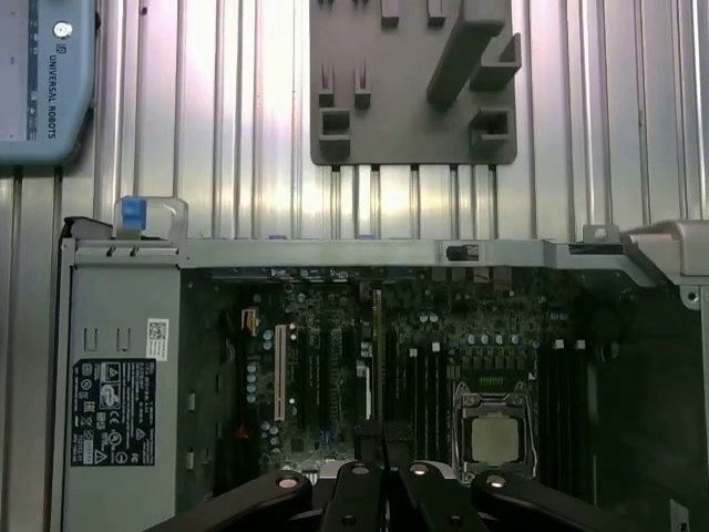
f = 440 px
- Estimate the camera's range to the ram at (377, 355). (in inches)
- I'd say 16.1 inches.
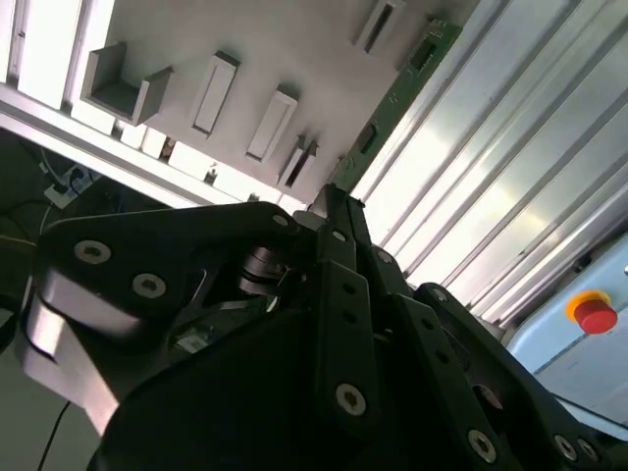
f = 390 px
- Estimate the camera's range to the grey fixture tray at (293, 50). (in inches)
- I'd say 10.4 inches.
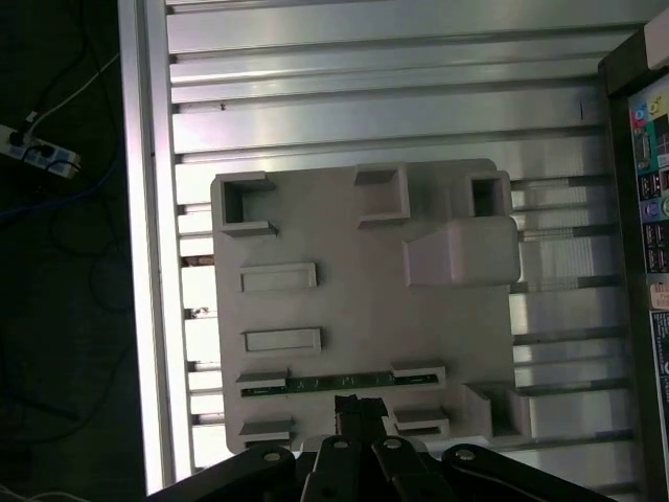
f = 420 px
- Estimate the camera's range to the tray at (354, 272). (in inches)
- I'd say 12.1 inches.
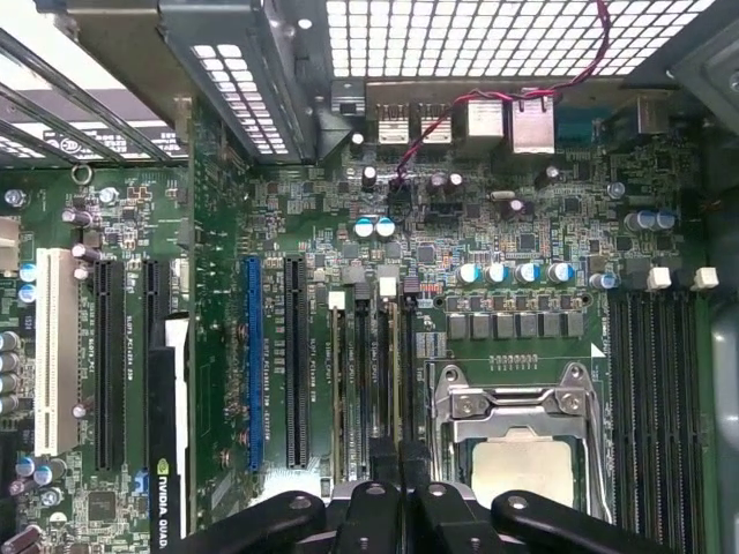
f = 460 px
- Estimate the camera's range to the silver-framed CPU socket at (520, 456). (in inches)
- I'd say 7.7 inches.
